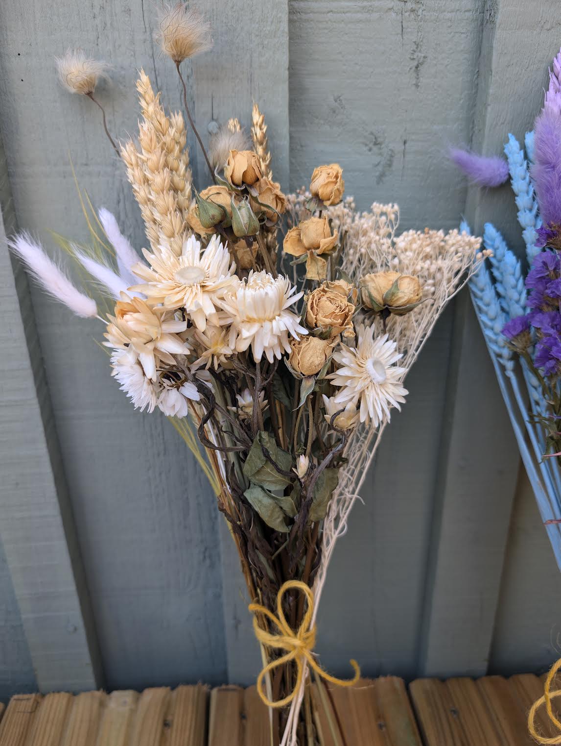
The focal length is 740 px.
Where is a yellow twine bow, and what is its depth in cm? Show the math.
Position in the image: (292, 644)
Edge pixels: (280, 588), (298, 691)
Apparent size = sqrt((298 - 280)^2 + (691 - 588)^2) = 105 px
Real size: about 5.1 cm
Distance = focal length * real size / apparent size = 740 * 5.1 / 105 = 35.9 cm
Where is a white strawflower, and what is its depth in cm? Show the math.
Position in the image: (369, 376)
Edge pixels: (361, 324), (377, 426)
Apparent size = sqrt((377 - 361)^2 + (426 - 324)^2) = 103 px
Real size: about 4.3 cm
Distance = focal length * real size / apparent size = 740 * 4.3 / 103 = 30.9 cm
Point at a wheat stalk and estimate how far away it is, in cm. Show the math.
Position in the image: (160, 170)
Edge pixels: (142, 70), (176, 254)
Apparent size = sqrt((176 - 142)^2 + (254 - 70)^2) = 187 px
Real size: about 8.4 cm
Distance = focal length * real size / apparent size = 740 * 8.4 / 187 = 33.2 cm
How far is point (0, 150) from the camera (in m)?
0.385
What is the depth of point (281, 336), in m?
0.299
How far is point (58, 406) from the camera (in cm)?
44.0
